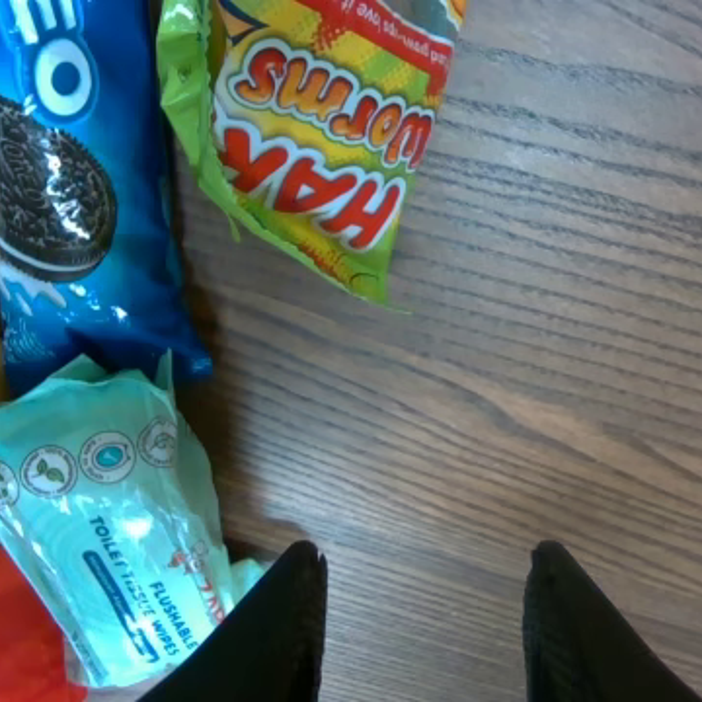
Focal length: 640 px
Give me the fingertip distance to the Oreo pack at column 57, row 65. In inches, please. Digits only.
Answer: 5.7
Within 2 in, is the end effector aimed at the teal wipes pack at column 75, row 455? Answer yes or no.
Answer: no
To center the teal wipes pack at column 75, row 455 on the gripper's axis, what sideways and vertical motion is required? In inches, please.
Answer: 3.6 left, 1.1 down
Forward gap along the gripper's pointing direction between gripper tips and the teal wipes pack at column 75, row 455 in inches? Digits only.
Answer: 2.7
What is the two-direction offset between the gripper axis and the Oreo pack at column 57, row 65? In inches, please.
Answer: 3.4 left, 2.7 up
